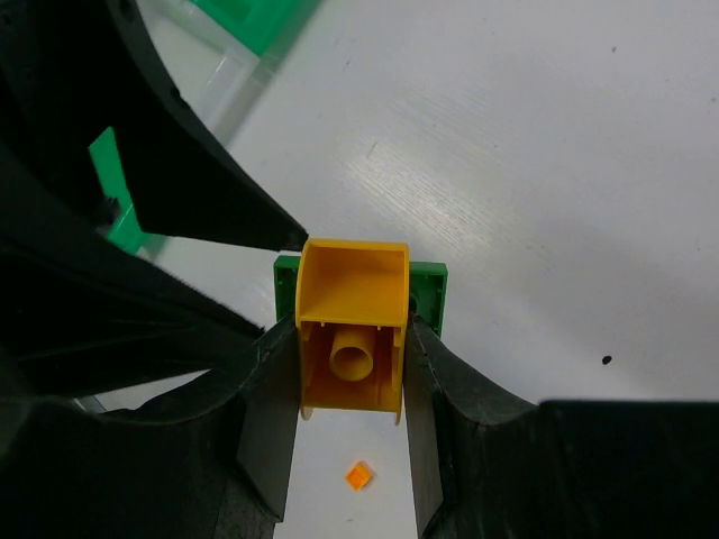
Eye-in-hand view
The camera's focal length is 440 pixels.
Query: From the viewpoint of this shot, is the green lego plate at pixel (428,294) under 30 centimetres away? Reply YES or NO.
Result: YES
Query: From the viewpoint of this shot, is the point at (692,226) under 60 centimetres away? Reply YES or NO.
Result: YES
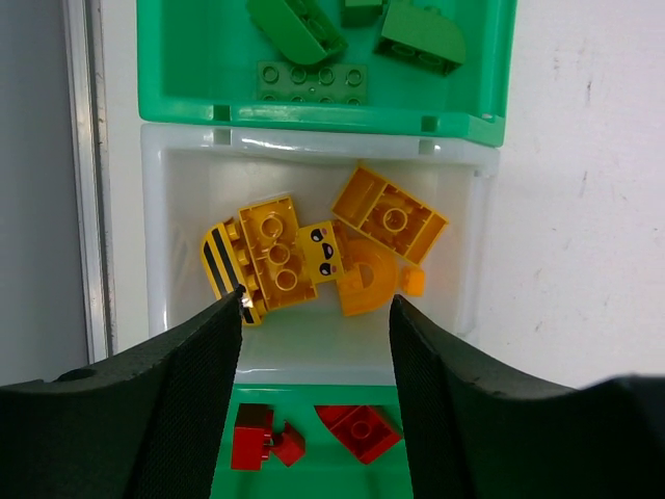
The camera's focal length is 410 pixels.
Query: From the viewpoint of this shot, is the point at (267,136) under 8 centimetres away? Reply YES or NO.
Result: NO
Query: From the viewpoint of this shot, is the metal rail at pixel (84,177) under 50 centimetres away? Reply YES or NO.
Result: YES
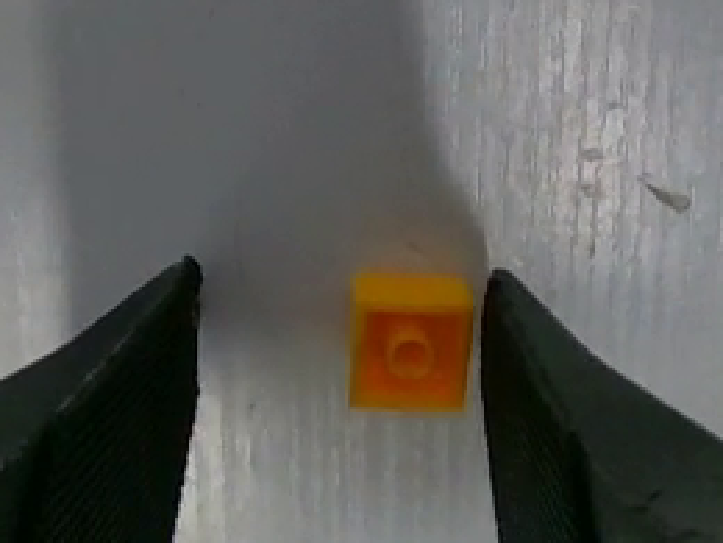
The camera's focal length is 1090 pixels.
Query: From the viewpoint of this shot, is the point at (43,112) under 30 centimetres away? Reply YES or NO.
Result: YES
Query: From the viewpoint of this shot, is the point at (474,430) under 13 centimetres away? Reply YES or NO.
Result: NO
